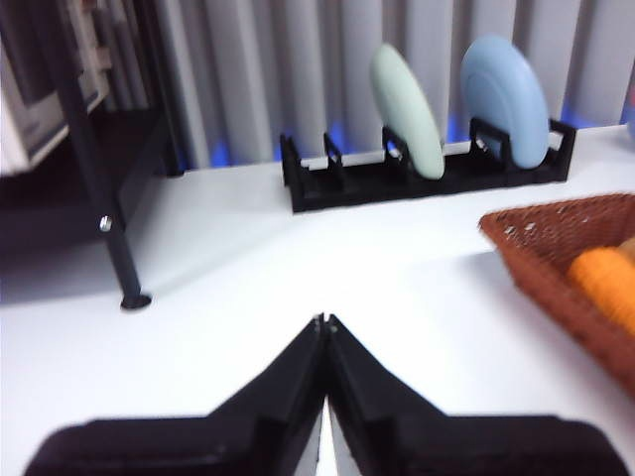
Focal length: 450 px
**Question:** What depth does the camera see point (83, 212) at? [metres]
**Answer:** 0.371 metres

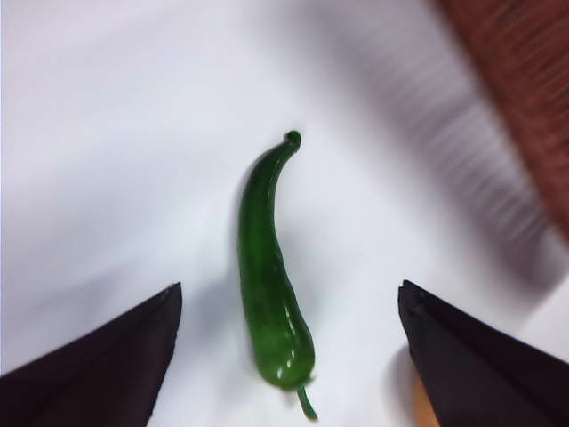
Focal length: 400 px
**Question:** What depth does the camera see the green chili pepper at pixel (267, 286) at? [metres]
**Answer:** 0.219 metres

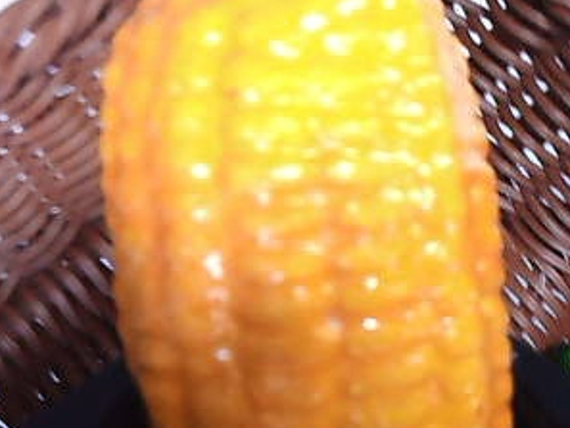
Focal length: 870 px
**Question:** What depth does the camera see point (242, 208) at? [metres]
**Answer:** 0.094 metres

